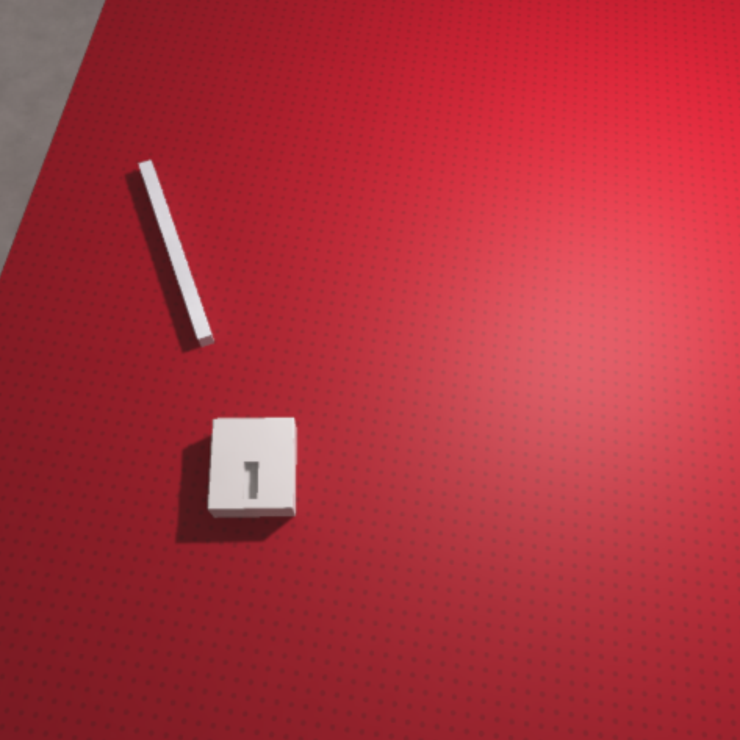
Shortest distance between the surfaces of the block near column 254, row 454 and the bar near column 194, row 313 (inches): 3.0
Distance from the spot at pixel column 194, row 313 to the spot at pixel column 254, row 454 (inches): 5.5
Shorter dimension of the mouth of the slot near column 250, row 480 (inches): 0.5
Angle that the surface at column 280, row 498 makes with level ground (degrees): 0
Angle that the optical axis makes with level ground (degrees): 67
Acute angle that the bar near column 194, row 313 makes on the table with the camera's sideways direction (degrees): 68
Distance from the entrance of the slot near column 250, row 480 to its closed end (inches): 0.3
